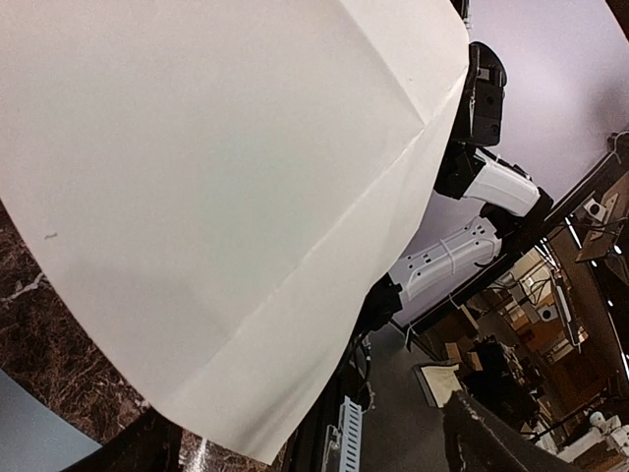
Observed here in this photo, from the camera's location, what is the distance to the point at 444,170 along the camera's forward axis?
32.9 cm

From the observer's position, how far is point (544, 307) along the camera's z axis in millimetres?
715

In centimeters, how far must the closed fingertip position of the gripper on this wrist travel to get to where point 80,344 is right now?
27.4

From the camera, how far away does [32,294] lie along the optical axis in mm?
246

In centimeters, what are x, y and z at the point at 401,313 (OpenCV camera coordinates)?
(24.0, 19.1, 81.5)

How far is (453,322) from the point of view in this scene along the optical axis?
3372 millimetres

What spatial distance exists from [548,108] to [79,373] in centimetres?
87.3

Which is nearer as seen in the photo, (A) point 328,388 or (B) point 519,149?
(A) point 328,388

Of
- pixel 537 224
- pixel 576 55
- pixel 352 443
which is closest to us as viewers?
pixel 352 443

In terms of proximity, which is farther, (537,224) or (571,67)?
(571,67)

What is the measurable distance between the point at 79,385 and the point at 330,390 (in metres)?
0.356

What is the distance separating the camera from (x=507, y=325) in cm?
375.3

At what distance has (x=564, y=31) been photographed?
471 mm

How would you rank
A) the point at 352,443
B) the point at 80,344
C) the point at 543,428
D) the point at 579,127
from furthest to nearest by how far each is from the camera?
the point at 543,428 > the point at 579,127 > the point at 352,443 > the point at 80,344

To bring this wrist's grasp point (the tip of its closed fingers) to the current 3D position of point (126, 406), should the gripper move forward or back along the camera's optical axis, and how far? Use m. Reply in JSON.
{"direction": "forward", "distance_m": 0.160}

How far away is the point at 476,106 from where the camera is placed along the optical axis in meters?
0.209

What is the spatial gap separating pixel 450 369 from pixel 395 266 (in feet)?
1.762

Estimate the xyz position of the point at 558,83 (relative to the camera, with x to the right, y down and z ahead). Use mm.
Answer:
(533, -325, 521)

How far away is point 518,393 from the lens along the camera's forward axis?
275.2 centimetres

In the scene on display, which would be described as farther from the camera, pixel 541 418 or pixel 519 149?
pixel 541 418

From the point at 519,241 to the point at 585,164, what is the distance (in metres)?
0.360

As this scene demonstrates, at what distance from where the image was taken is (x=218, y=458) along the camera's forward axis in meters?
0.280

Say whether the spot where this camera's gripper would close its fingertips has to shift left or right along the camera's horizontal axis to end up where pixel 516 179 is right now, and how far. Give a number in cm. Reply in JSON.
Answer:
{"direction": "right", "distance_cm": 27.9}

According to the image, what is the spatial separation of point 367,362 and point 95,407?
454 mm

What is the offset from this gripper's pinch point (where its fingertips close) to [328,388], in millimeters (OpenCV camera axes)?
(31, 174, 381)

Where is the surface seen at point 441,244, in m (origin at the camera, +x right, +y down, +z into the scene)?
(0.216, 0.011, 0.509)

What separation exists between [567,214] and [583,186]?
0.079m
